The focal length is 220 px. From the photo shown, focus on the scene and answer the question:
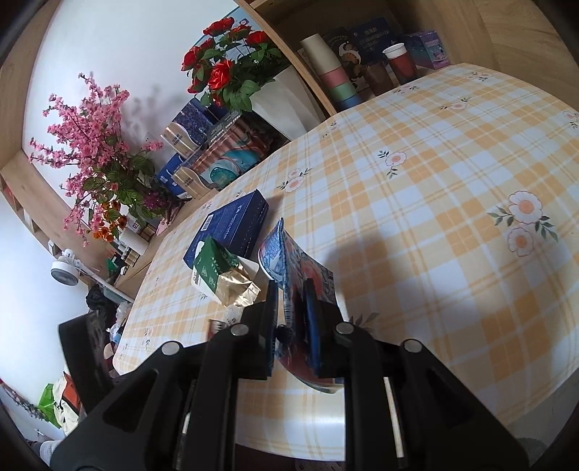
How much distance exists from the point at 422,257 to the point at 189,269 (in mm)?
429

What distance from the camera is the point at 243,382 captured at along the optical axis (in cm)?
18.5

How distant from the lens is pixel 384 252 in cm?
18.9

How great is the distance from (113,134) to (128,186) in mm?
296

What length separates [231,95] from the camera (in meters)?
0.438

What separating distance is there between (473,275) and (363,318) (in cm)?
9.5

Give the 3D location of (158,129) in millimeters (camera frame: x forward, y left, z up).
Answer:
(880, 652, 511)

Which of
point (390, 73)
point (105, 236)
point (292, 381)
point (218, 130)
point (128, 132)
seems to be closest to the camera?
point (292, 381)

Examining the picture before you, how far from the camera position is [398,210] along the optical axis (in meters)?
0.206

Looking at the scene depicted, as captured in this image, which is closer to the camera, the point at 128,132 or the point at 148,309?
the point at 148,309

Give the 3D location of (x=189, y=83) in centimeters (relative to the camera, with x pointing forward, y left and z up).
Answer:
(72.4, 43.1, 63.2)

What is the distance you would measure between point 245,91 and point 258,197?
26.0 cm

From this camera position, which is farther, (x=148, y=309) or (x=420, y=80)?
(x=148, y=309)

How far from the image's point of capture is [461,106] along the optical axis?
0.229m

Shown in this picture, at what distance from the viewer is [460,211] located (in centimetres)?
15.8

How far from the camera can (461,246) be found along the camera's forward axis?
0.463 feet

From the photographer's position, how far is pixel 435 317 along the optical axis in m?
0.125
